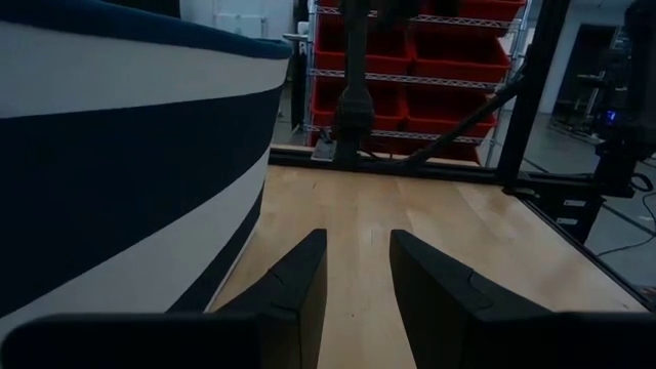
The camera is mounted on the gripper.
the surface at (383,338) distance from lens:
0.312 m
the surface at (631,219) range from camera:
2.733 m
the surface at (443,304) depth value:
0.069 m
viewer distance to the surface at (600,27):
4.557 m
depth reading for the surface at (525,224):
0.567 m
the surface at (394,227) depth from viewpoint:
0.526 m
